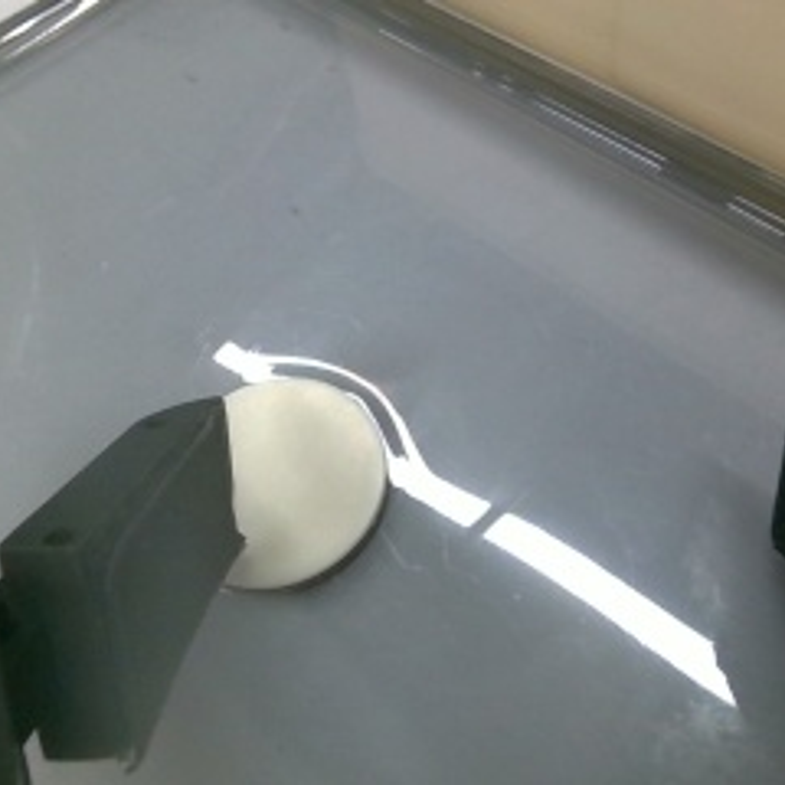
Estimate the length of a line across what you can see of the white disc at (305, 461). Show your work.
True size ≈ 3.3 cm
Opposite edges: (304, 380), (308, 579)
Size in the image = √((308 − 304)² + (579 − 380)²) = 199 px
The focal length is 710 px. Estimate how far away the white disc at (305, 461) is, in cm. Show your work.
Depth = focal length × true size / size in the image = 710 × 3.3 / 199 = 11.8 cm
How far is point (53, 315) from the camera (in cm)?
13.8
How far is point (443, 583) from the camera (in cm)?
10.6
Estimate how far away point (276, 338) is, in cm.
13.1
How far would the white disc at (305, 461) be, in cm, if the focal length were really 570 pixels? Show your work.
Depth = focal length × true size / size in the image = 570 × 3.3 / 199 = 9.5 cm
